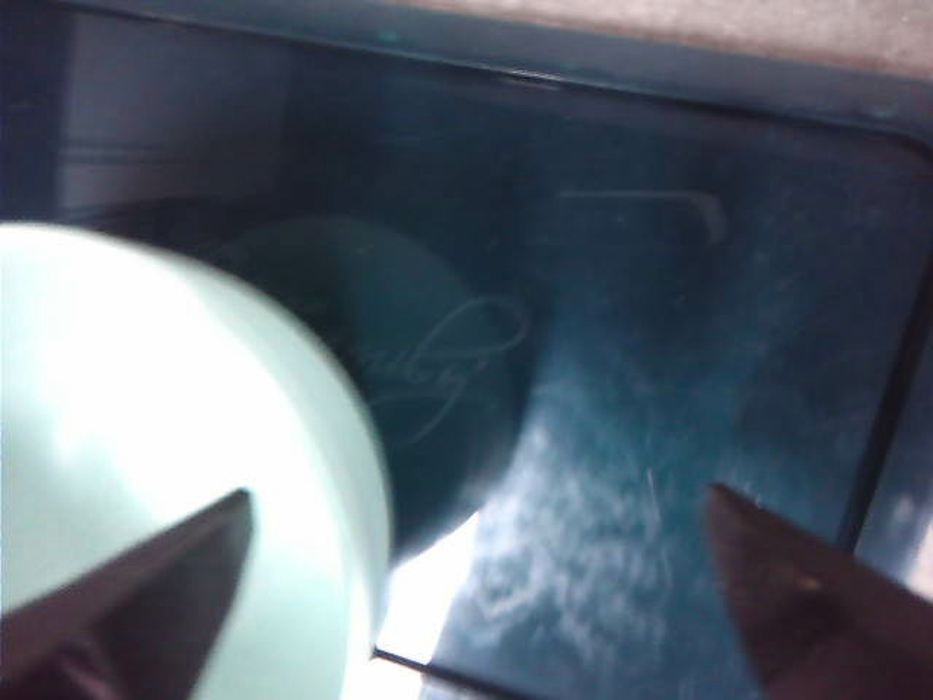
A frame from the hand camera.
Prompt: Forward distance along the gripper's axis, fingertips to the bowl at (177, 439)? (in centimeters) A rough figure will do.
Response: Close to 4 centimeters.

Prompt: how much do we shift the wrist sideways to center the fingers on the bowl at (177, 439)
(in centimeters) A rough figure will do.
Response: 7 centimeters left, more or less.

